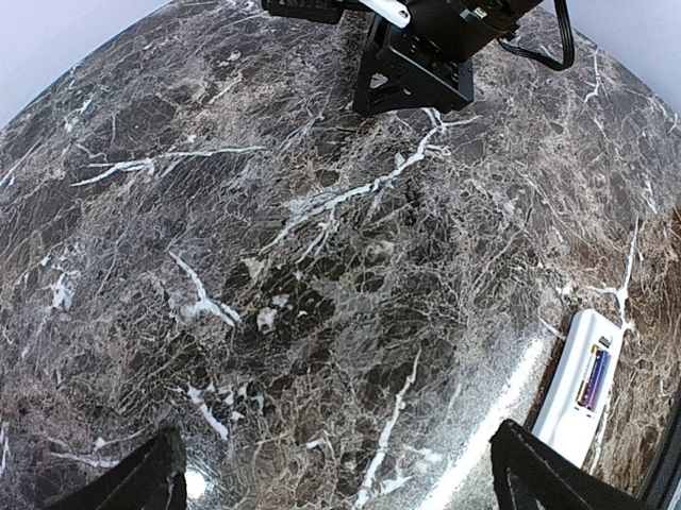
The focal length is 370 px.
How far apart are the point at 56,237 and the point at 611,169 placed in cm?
51.9

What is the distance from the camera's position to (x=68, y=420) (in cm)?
18.6

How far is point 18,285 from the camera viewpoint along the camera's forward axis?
21.6 centimetres

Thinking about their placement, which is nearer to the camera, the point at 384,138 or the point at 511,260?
the point at 511,260

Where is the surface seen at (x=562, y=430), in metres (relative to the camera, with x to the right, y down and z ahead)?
(0.150, 0.113, 0.185)

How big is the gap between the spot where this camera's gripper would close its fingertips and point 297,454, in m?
0.122

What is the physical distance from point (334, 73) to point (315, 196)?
135 millimetres

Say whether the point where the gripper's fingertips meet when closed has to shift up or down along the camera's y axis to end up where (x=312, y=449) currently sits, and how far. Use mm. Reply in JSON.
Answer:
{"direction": "down", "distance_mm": 61}

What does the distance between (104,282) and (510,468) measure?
0.257 metres

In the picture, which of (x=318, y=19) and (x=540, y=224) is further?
(x=540, y=224)

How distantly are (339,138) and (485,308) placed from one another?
16.9 cm

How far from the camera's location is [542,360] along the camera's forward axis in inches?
8.73

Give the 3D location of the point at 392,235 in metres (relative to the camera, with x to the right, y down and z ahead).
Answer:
(0.042, -0.015, 0.250)

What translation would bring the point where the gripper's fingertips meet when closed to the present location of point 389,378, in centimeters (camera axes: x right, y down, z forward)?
(3.3, 2.1, 12.2)

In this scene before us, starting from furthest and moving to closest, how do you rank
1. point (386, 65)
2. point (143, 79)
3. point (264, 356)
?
point (143, 79), point (264, 356), point (386, 65)

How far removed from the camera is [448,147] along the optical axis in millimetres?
283

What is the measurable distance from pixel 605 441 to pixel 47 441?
41.0cm

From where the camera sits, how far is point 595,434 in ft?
0.661

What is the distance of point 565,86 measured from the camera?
33.8 cm

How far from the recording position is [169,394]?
201 millimetres

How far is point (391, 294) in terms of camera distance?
23.4cm

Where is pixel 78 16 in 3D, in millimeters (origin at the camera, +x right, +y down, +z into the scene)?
(-298, -282, 290)

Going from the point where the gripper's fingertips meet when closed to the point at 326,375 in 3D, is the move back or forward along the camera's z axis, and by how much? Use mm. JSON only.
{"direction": "forward", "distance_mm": 121}

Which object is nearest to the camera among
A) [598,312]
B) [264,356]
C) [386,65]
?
[386,65]

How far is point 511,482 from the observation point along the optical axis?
0.257 feet

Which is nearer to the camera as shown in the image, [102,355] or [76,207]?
[102,355]

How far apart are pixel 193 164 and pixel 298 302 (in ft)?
0.447
